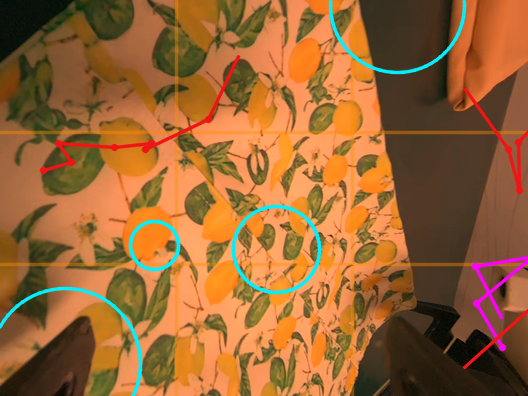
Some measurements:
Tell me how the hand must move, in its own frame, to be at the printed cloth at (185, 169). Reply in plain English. To get to the printed cloth at (185, 169): 0.022m left, 0.029m up and 0.057m forward.
